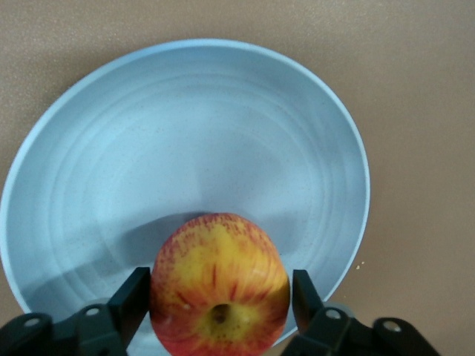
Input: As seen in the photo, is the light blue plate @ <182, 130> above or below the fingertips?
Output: above
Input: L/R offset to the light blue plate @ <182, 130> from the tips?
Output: 2.1 centimetres left
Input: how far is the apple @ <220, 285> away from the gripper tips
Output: 4.5 centimetres
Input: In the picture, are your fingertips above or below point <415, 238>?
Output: below
